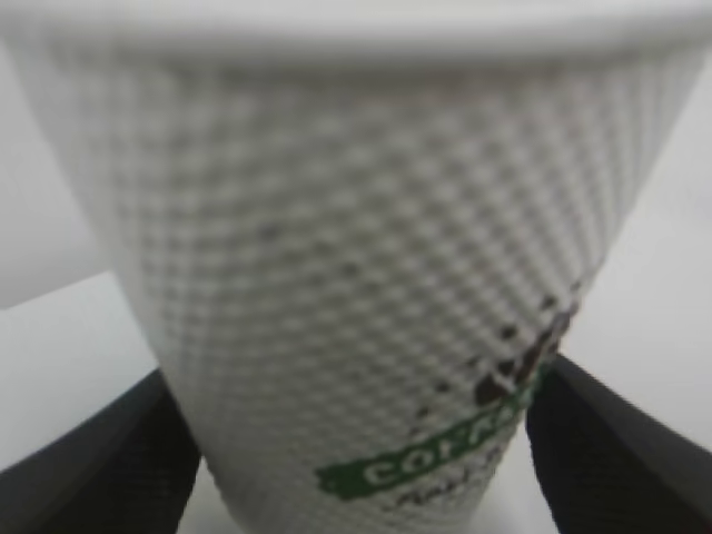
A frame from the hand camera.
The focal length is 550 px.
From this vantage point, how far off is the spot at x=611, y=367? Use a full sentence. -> Seen from the camera, the spot at x=611, y=367 lies at a depth of 16.8 centimeters.
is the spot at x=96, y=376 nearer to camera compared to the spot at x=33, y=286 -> yes
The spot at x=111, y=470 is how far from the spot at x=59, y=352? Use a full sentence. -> The spot at x=111, y=470 lies at a distance from the spot at x=59, y=352 of about 10.1 centimeters.
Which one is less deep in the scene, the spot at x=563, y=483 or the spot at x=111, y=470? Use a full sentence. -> Between the spot at x=111, y=470 and the spot at x=563, y=483, the nearer to the camera turns out to be the spot at x=111, y=470.
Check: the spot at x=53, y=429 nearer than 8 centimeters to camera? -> no
